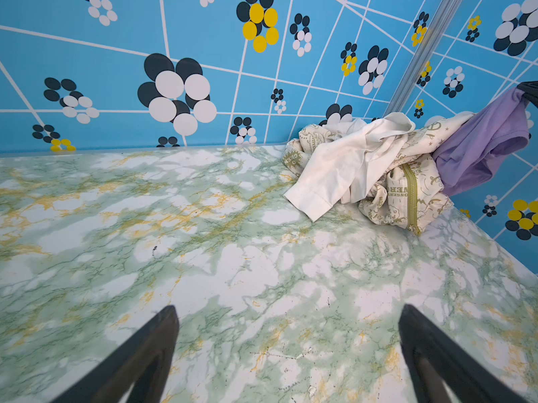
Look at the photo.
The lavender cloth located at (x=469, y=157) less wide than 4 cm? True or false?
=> false
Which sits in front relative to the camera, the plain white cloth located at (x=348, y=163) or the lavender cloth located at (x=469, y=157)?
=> the lavender cloth
